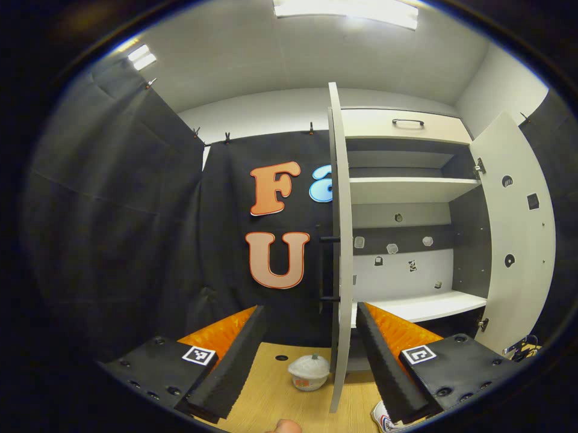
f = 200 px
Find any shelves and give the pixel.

x=412, y=189

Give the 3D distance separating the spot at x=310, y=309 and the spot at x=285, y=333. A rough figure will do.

22 cm

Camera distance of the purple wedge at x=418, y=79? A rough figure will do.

not found

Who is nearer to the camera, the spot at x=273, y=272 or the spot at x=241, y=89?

the spot at x=273, y=272

